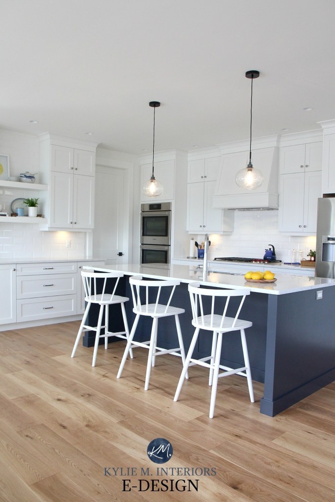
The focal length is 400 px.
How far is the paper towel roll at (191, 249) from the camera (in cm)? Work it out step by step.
Opposite edges: (192, 238), (191, 258)
Physical size ≈ 32.3 cm
Size in the image = √((192 − 191)² + (258 − 238)²) = 20 px
Distance from the camera = focal length × physical size ÷ size in the image = 400 × 32.3 ÷ 20 = 646.0 cm
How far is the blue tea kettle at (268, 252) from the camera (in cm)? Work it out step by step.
Opposite edges: (269, 244), (269, 261)
Physical size ≈ 24.9 cm
Size in the image = 261 − 244 = 17 px
Distance from the camera = focal length × physical size ÷ size in the image = 400 × 24.9 ÷ 17 = 585.9 cm
